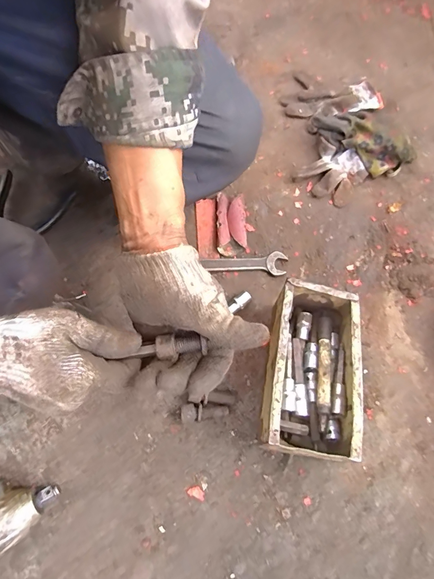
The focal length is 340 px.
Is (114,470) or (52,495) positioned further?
(114,470)

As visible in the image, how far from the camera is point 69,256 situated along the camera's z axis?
1.742 feet

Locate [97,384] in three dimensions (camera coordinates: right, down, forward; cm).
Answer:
(-10.4, 8.2, 29.6)

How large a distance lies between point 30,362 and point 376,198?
0.59 meters

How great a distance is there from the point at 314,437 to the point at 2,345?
0.35 meters

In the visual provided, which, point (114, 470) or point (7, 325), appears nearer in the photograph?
point (7, 325)

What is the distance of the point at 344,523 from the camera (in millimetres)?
412

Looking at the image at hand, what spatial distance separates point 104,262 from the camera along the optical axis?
1.747 ft

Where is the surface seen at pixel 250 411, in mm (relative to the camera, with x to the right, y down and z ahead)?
(45, 164, 459)

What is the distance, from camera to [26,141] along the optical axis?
540 millimetres

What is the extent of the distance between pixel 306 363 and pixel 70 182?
1.625ft

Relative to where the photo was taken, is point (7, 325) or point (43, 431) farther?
point (43, 431)

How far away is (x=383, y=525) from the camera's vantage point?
16.26 inches

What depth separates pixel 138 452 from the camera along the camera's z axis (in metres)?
0.43

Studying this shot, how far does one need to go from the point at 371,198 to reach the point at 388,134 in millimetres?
108

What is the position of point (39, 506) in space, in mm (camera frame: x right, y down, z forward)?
(-194, 237, 374)

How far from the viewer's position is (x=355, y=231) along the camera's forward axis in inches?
23.05

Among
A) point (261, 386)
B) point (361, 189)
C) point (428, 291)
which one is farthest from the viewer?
point (361, 189)

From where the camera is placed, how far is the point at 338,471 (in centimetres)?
43.5

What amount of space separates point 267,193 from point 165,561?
0.55m

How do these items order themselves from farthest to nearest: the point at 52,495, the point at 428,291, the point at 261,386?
the point at 428,291 → the point at 261,386 → the point at 52,495

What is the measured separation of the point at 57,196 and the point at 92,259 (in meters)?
0.15

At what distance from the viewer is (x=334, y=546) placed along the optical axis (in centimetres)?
40.1
